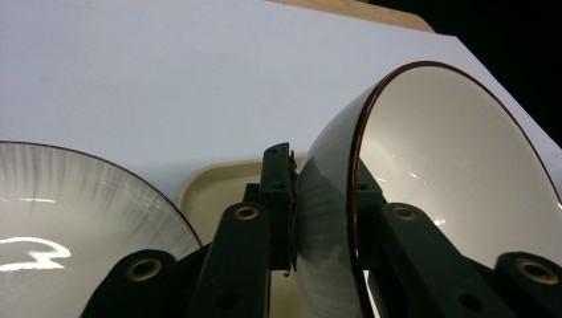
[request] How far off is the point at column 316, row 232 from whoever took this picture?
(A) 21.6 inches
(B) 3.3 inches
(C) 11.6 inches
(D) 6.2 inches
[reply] B
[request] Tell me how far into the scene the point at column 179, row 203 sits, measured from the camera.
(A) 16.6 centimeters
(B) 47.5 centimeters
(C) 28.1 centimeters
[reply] A
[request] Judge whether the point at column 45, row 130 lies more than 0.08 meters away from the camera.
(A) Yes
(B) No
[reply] A
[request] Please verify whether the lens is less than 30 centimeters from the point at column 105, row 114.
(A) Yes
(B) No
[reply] A
